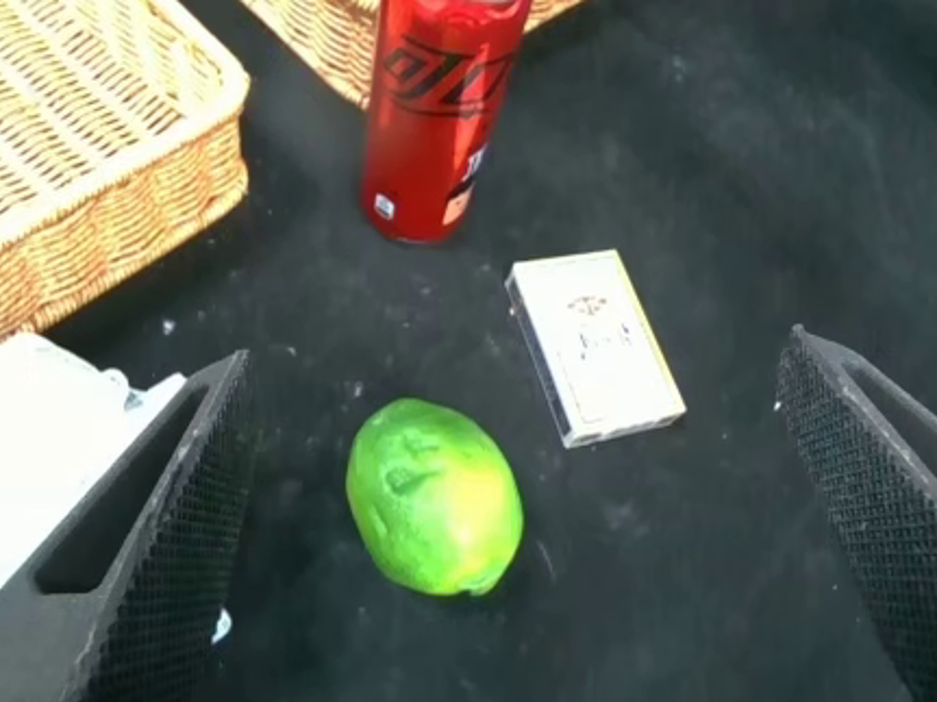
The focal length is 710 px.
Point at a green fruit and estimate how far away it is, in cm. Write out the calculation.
Location: (433, 498)
Endpoints: (434, 405), (434, 594)
Span in pixels = 594 − 405 = 189 px
Real span ≈ 7.2 cm
Depth = focal length × real span ÷ span in pixels = 710 × 7.2 ÷ 189 = 27.0 cm
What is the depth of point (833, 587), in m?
0.34
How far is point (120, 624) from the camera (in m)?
0.07
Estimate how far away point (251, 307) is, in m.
0.34
